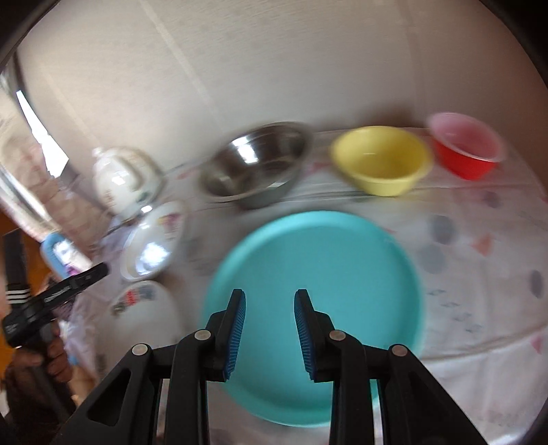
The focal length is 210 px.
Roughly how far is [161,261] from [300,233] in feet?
0.70

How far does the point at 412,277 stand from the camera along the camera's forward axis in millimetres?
148

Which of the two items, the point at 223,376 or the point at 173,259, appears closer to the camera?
the point at 223,376

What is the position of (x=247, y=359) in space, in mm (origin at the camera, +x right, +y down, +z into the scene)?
(-20, 109, 166)

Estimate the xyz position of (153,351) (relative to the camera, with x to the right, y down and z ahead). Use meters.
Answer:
(-0.046, 0.045, 0.066)

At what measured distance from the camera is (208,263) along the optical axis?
253 millimetres

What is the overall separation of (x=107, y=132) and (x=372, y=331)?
0.68 m

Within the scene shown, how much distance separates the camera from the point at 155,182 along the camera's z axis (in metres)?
0.43

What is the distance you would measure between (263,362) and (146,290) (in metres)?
0.17

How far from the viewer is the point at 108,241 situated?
0.44 metres

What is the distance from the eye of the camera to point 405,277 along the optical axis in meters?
0.15

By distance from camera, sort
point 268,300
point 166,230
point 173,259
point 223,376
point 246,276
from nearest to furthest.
point 223,376 → point 268,300 → point 246,276 → point 173,259 → point 166,230

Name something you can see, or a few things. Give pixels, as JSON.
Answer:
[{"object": "teal plate", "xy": [318, 305]}]

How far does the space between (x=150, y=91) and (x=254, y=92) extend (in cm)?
22.7

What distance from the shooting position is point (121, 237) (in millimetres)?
411

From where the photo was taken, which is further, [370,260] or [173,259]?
[173,259]

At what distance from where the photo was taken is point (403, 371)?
1.96 inches

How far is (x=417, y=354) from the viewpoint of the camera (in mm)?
116
